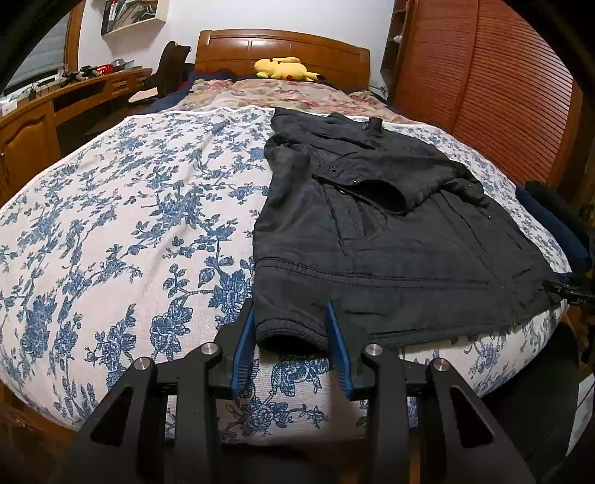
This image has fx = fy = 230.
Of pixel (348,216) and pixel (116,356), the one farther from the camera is pixel (348,216).
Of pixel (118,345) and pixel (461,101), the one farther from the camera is pixel (461,101).
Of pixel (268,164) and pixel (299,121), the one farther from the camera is pixel (299,121).
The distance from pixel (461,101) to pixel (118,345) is 58.2 in.
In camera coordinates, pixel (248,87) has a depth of 42.6 in.
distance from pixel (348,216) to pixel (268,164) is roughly 6.2 in
